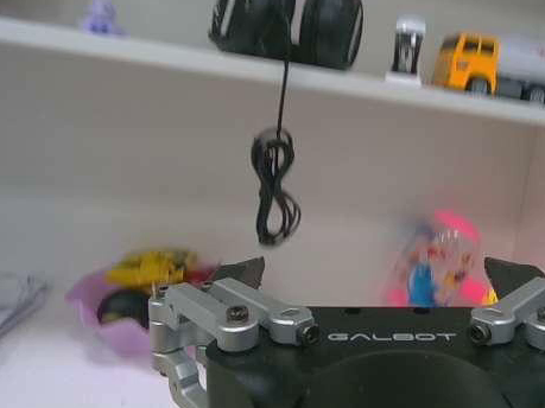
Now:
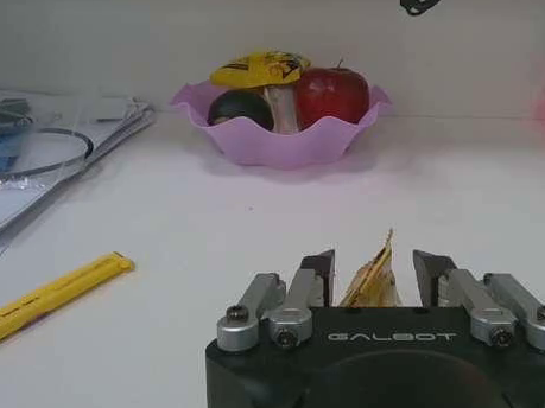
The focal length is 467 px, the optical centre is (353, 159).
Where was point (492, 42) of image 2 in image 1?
[346, 242]
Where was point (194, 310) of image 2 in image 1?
out of view
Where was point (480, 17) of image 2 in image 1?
[337, 224]
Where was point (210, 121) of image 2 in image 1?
[99, 318]
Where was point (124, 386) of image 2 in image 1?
out of view
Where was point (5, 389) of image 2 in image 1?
out of view
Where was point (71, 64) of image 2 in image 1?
out of view
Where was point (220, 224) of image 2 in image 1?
out of view
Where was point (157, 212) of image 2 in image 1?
out of view
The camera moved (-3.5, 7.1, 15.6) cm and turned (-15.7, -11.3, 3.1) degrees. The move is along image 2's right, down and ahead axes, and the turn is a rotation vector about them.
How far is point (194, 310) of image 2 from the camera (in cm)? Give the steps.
Match in image 1: out of view, so can't triangulate
Estimated depth ≈ 26.2 cm
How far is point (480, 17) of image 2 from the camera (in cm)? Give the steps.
Match in image 1: (337, 224)
Lens distortion: small
Corrected for the turn = (337, 224) rotated by (15.7, 11.3, -3.1) degrees = (430, 93)
Disparity in y = 93 - 17 = 76 px
Pixels from centre = 93 - 159 = -66 px
Depth = (focal length · move down - pixels from centre · move ahead) / disparity = (467 · 7.1 - (-66) · 15.6) / 76 = (3315.7 - (-1029.6)) / 76 = 4345.3 / 76 = 57.2 cm
